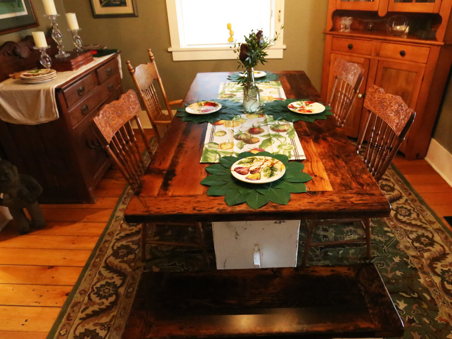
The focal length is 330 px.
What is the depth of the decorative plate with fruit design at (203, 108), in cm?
186.0
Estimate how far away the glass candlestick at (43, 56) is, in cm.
230.1
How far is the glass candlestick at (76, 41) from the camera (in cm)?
270.9
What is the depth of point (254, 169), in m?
1.262
